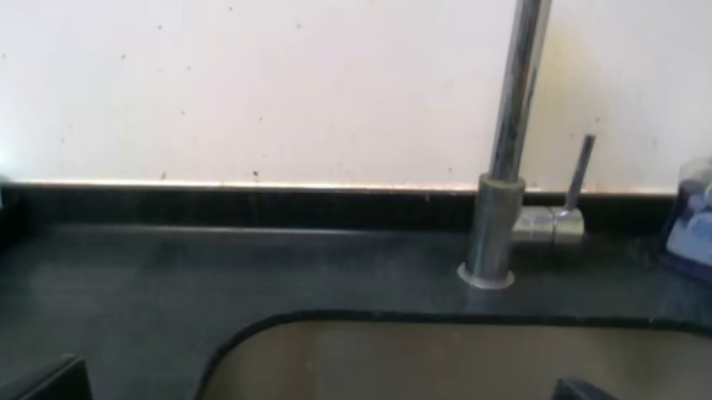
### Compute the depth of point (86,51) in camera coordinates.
Approx. 44.3 cm.

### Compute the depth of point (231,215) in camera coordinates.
Approx. 49.5 cm.

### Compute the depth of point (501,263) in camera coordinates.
Approx. 41.8 cm.

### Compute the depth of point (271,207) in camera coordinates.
Approx. 49.2 cm.

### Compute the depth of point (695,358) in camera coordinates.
Approx. 38.5 cm.

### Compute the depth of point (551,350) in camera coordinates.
Approx. 38.8 cm.

